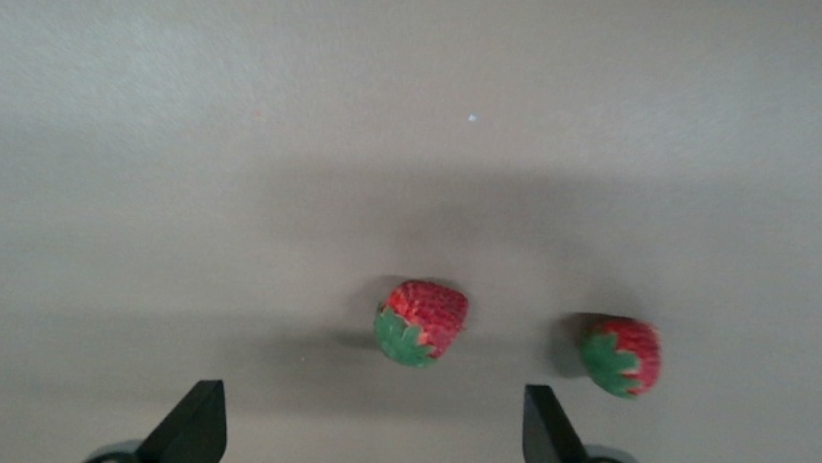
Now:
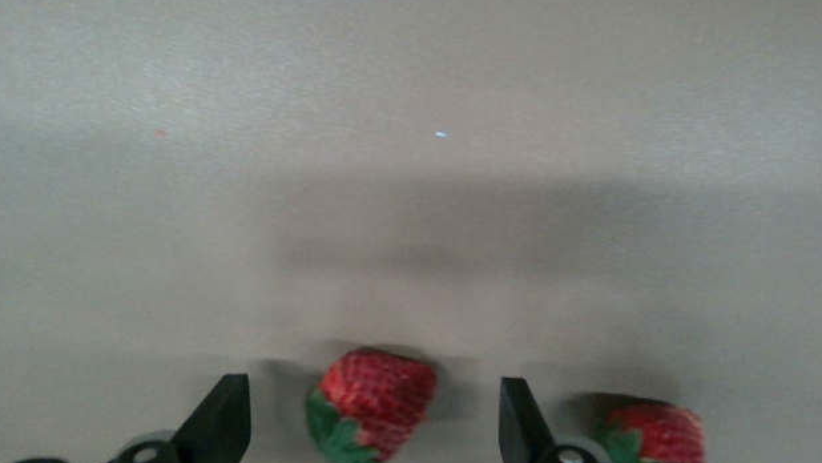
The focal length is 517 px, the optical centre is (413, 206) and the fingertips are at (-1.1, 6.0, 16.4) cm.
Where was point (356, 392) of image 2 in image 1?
[417, 307]
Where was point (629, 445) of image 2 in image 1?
[609, 342]
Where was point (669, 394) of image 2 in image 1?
[634, 313]
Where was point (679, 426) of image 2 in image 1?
[642, 329]
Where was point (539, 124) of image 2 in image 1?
[545, 111]
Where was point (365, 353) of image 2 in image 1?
[417, 282]
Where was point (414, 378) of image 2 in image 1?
[455, 299]
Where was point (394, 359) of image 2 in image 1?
[439, 286]
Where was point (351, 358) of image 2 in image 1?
[409, 285]
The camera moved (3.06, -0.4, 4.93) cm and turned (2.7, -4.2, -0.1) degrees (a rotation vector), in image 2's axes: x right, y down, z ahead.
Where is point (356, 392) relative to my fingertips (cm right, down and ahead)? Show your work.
Match in image 1: (417, 307)
Lens distortion: small
Without the rotation = (417, 307) rotated by (-2.7, 4.2, 0.1) degrees = (455, 333)
Disparity in x = 455 - 356 = 99 px
Pixels from centre = 455 - 413 = 42 px
Depth = (focal length * move right - pixels from centre * move ahead) / disparity = (517 * 3.06 - 42 * 4.93) / 99 = (1582.02 - 207.06) / 99 = 1374.96 / 99 = 13.9 cm
Right of the camera = (x - centre x) * depth / focal length = (356 - 413) * 13.9 / 517 = -1.5 cm
Down from the camera = (y - centre y) * depth / focal length = (392 - 206) * 13.9 / 517 = 5.0 cm
Offset = (right, down, depth) - fingertips = (-1.5, 5.0, 13.9) - (-1.1, 6.0, 16.4) = (-0.4, -1.0, -2.5) cm
Is that point where the fingertips would close? maybe
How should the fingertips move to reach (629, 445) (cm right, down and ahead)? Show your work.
Match in image 1: (609, 342)
Lens distortion: small
Without the rotation = (609, 342) rotated by (-2.7, 4.2, 0.1) degrees = (657, 374)
Disparity in y = 374 - 445 = -71 px
Pixels from centre = 374 - 206 = 168 px
Depth = (focal length * move down - pixels from centre * move ahead) / disparity = (517 * (-0.4) - 168 * 4.93) / (-71) = (-206.8 - 828.24) / (-71) = -1035.04 / (-71) = 14.6 cm
Right of the camera = (x - centre x) * depth / focal length = (629 - 413) * 14.6 / 517 = 6.1 cm
Down from the camera = (y - centre y) * depth / focal length = (445 - 206) * 14.6 / 517 = 6.7 cm
Offset = (right, down, depth) - fingertips = (6.1, 6.7, 14.6) - (-1.1, 6.0, 16.4) = (7.2, 0.7, -1.8) cm
Is that point where the fingertips would close? no
